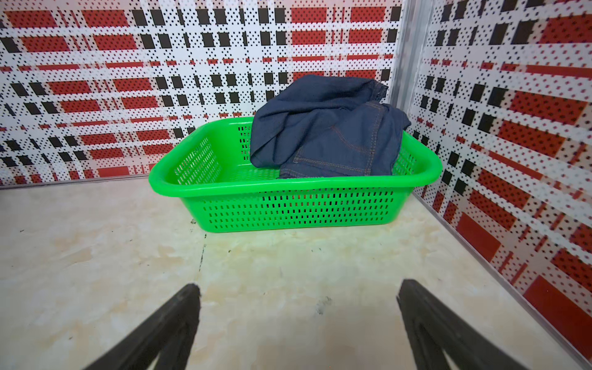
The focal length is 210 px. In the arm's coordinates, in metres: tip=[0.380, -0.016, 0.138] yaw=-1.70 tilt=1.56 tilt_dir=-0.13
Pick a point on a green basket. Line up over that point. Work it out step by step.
Green basket: pixel (235, 197)
Going straight down, the gripper lands: below the image
Gap right in the image ~ -0.080 m
Gap up in the image ~ 0.158 m
Image right, in the arm's axes = (cos(yaw), sin(yaw)) = (cos(-1.70), sin(-1.70)) = (-0.129, -0.992)
Image up, in the arm's axes = (-sin(yaw), cos(yaw)) = (0.992, -0.129)
Move = gap right * image right + gap up * image up = -0.080 * (-0.129, -0.992) + 0.158 * (0.992, -0.129) = (0.167, 0.059) m
New position = tip + move = (0.380, -0.016) + (0.167, 0.059) = (0.547, 0.043) m
Length of the move = sqrt(0.167**2 + 0.059**2) = 0.177 m
Lined up already (within 0.02 m)? 0.177 >= 0.02, so no
